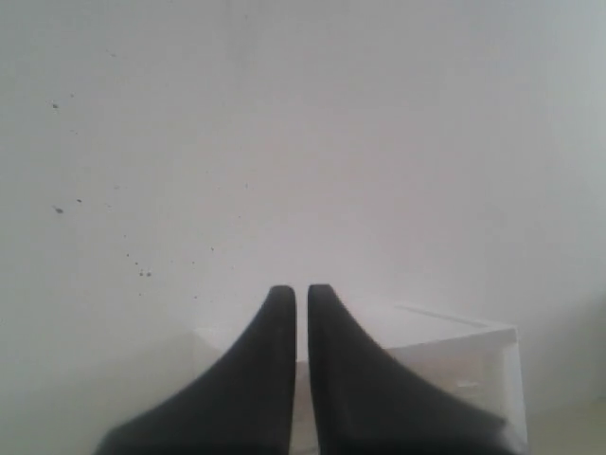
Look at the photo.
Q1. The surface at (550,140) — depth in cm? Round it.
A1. 89 centimeters

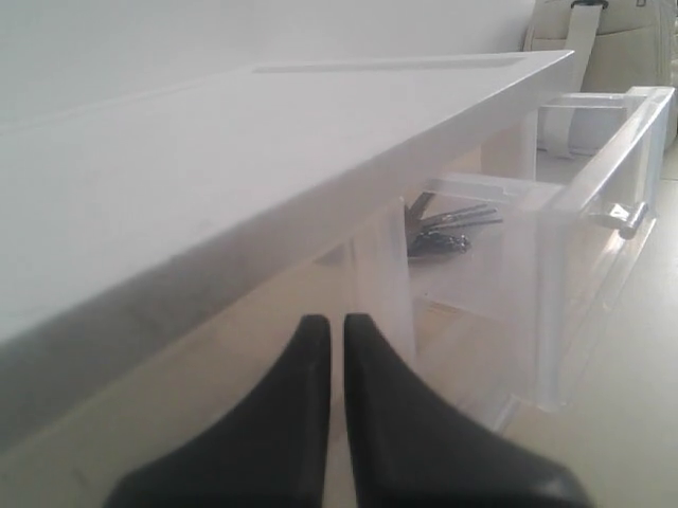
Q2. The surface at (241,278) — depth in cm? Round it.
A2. 11 centimeters

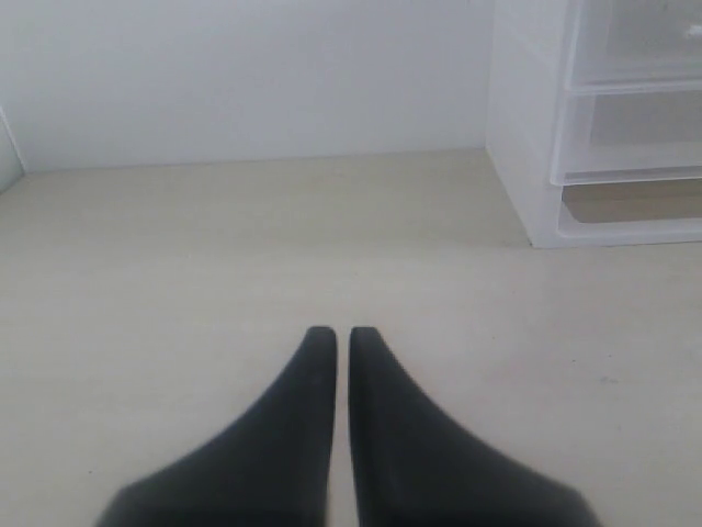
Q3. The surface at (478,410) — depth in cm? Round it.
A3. 30 centimeters

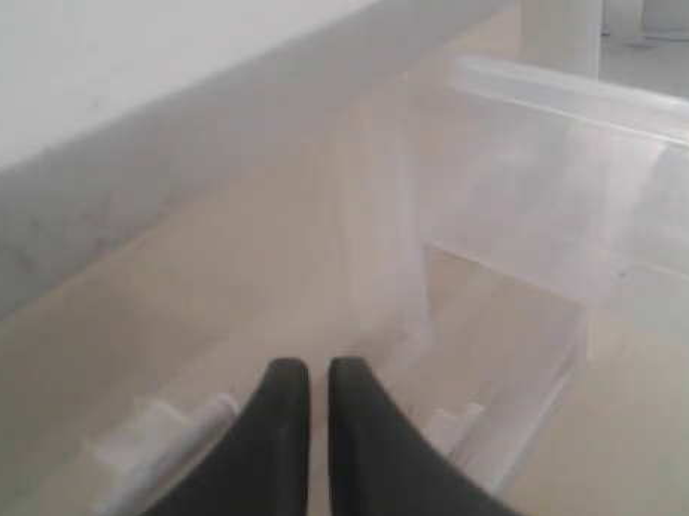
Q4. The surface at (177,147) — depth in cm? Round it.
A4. 10 centimeters

